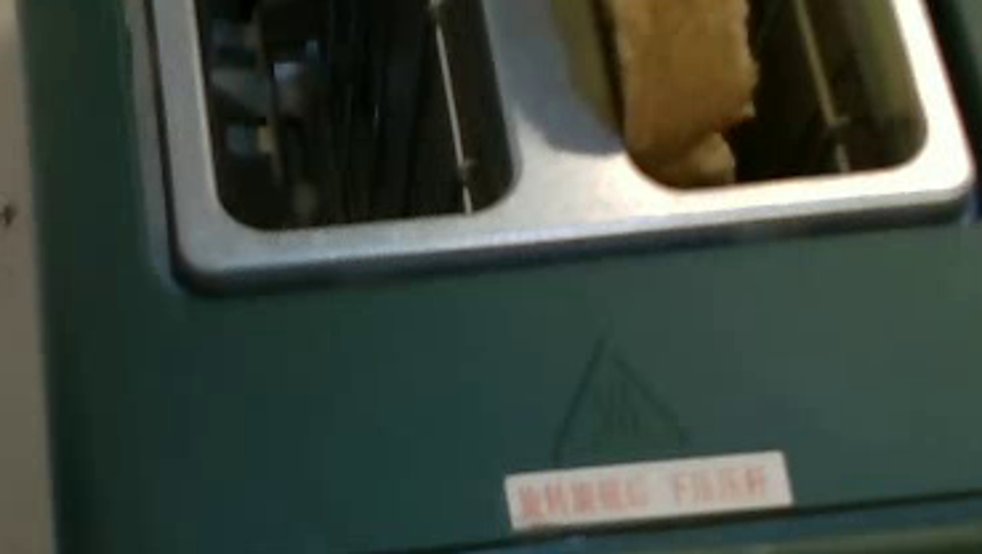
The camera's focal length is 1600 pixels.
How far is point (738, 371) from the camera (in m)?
0.178
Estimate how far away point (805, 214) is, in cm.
18.3
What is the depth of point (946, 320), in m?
0.181
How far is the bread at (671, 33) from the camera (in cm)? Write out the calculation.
Physical span ≈ 1.5 cm
Opposite edges: (616, 39), (749, 26)
Span in the image = sqrt((749 - 616)^2 + (39 - 26)^2) = 134 px
Depth = focal length * physical span / span in the image = 1600 * 1.5 / 134 = 17.9 cm
